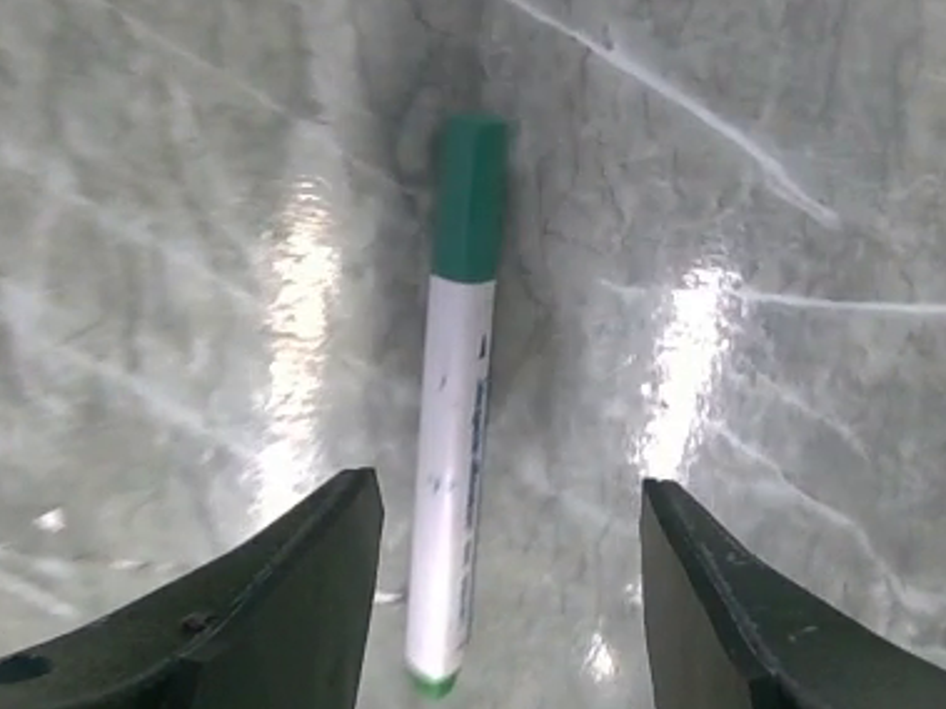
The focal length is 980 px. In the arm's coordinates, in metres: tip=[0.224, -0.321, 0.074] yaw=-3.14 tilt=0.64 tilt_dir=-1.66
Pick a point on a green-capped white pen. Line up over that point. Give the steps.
Green-capped white pen: at (453, 400)
Spot straight below the gripper: (503, 399)
Gap right in the image: about -0.011 m
Gap up in the image: about 0.000 m
Image right, in the arm's axes = (cos(yaw), sin(yaw)) = (cos(-3.14), sin(-3.14)) = (-1.000, -0.002)
Image up, in the arm's axes = (-sin(yaw), cos(yaw)) = (0.002, -1.000)
Move = gap right * image right + gap up * image up = -0.011 * (-1.000, -0.002) + 0.000 * (0.002, -1.000) = (0.011, 0.000) m
Target = tip + move = (0.224, -0.321) + (0.011, 0.000) = (0.235, -0.321) m
Distance to move = sqrt(0.011^2 + 0.000^2) = 0.011 m
Lined up before the move (within 0.02 m)? 0.011 < 0.02, so yes
